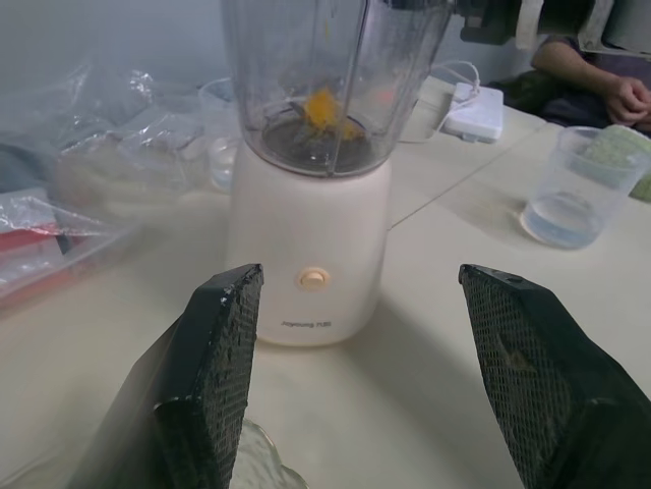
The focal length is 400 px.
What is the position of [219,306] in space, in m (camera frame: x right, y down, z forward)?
(-0.019, 0.011, 0.072)

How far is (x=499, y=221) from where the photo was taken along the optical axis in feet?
1.582

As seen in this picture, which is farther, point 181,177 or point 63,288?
point 181,177

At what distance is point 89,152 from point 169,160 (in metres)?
0.086

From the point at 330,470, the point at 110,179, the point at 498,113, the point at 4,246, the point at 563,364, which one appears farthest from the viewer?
the point at 498,113

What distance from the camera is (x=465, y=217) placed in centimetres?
48.0

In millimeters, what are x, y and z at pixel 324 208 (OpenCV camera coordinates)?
(0, -24, 259)

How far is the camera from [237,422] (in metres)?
0.077

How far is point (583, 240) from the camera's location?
44.8 cm

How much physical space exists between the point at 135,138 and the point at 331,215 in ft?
1.109

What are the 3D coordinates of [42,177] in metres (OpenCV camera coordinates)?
(-0.298, -0.072, 0.417)

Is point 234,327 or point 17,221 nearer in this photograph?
point 234,327

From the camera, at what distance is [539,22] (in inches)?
7.87

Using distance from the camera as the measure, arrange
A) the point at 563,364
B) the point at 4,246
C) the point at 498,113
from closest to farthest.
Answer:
the point at 563,364 → the point at 4,246 → the point at 498,113

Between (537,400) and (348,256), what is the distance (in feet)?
0.731

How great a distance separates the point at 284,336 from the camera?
31.3cm

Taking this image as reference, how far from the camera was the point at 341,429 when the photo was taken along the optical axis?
0.895ft

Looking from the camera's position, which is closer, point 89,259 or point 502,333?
point 502,333

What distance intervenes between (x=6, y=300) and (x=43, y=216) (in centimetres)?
8.5

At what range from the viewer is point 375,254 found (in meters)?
0.306

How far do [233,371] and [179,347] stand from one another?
14 mm

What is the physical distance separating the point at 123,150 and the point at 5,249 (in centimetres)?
17.2

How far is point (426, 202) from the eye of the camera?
1.630 feet
